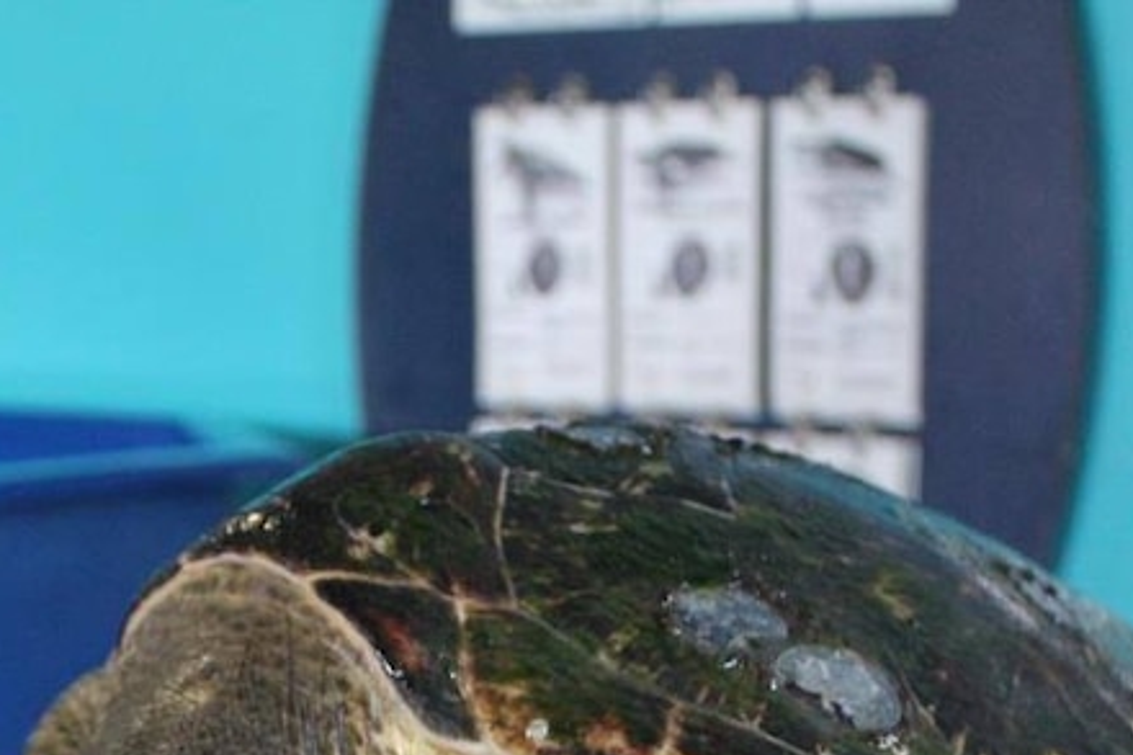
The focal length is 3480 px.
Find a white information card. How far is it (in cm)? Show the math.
Location: (848, 256)
Opposite edges: (848, 94), (848, 423)
Apparent span = 423 − 94 = 329 px
Actual span ≈ 20.0 cm
Distance from the camera = focal length × actual span / apparent span = 3480 × 20.0 / 329 = 211.6 cm
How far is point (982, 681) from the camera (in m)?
1.219
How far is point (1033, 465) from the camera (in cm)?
204.3
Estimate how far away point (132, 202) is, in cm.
263.9
